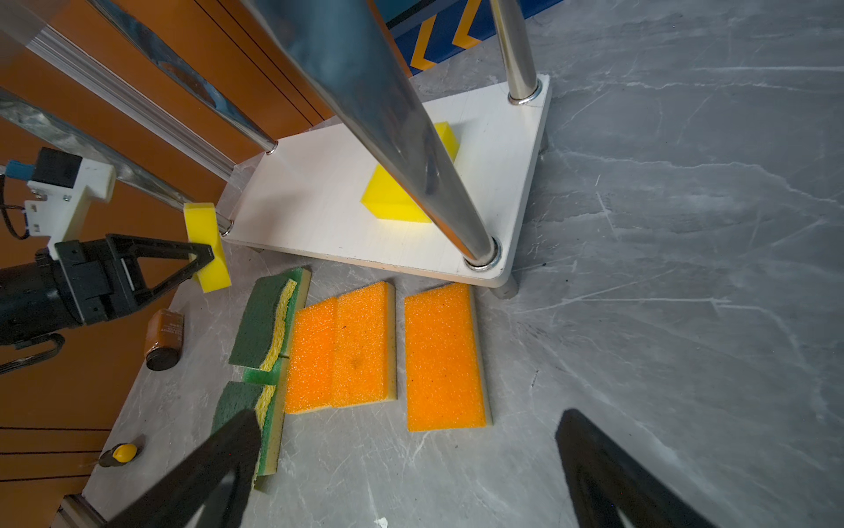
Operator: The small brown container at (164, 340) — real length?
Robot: 4.3 in
